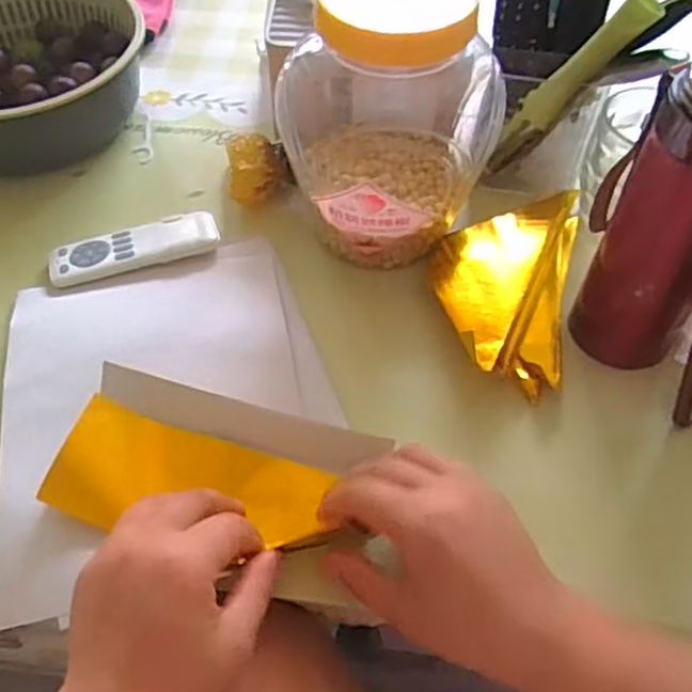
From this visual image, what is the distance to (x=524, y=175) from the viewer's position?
59.4cm

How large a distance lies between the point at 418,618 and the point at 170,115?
1.680ft

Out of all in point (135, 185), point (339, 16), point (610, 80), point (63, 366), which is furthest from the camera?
point (135, 185)

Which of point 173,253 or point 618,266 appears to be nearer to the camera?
point 618,266

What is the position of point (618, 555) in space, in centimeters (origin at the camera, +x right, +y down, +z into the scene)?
(15.5, 12.0, 42.2)

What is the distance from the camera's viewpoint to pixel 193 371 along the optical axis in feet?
1.549

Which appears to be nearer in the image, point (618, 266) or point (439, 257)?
point (618, 266)

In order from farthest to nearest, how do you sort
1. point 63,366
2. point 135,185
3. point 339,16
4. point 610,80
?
point 135,185 > point 610,80 > point 63,366 > point 339,16

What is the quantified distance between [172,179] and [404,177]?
20.6 cm

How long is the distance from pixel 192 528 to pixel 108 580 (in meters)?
0.044

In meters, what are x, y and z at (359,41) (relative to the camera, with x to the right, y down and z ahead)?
(0.008, -0.185, 0.436)

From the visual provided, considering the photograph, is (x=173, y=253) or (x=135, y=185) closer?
(x=173, y=253)

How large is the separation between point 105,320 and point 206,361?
8.3 centimetres

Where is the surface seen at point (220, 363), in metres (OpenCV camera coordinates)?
(-0.084, 0.012, 0.478)

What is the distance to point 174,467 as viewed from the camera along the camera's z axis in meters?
0.426

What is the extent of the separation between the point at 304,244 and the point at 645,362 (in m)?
0.258

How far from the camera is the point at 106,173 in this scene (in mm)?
621

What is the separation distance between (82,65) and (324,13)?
30.3 centimetres

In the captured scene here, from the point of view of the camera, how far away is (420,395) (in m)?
0.484

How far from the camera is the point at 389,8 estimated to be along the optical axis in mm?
437

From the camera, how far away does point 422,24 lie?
0.435 meters

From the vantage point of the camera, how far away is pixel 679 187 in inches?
15.68

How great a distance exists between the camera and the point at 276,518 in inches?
16.64
